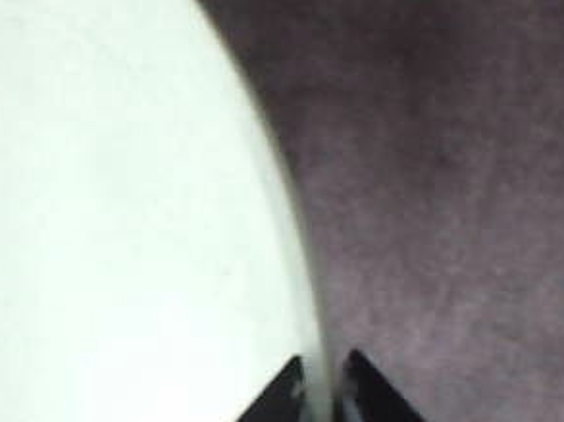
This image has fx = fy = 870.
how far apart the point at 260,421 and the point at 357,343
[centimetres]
10 cm
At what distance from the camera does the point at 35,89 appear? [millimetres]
168 mm
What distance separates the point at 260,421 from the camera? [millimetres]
106 mm
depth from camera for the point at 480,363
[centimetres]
19 cm
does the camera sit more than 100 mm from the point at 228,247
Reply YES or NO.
YES
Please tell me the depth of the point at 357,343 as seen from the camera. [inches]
8 in
